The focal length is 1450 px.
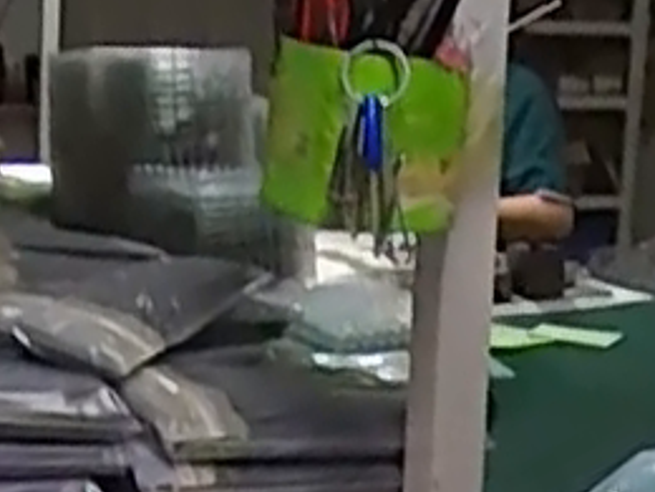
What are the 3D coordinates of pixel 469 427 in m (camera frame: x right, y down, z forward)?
(0.073, 0.093, 0.756)

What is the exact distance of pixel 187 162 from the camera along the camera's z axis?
2.266m

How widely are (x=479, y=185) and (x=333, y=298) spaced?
110.3cm

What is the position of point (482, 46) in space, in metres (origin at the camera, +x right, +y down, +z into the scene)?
(0.073, -0.094, 0.688)

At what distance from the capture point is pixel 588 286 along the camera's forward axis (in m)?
1.941

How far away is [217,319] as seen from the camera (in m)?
0.876

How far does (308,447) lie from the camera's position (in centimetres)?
75.1

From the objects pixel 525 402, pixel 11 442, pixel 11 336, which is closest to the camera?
pixel 11 442

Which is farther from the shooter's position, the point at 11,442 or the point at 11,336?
the point at 11,336

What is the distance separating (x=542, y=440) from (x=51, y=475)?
38.79 inches

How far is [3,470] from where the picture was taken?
705 millimetres

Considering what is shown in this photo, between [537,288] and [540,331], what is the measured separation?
0.609ft

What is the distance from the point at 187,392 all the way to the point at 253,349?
151 mm

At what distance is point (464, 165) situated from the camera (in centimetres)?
68.6

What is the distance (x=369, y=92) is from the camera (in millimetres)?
640

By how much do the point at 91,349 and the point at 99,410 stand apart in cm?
4.6

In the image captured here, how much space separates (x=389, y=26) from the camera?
2.124 feet

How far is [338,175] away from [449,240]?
8.8 cm

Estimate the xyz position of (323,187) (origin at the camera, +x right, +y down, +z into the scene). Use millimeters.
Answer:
(-2, -26, 653)

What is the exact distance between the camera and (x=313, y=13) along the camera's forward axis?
2.203 feet

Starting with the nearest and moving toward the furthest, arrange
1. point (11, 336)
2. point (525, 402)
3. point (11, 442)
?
point (11, 442), point (11, 336), point (525, 402)
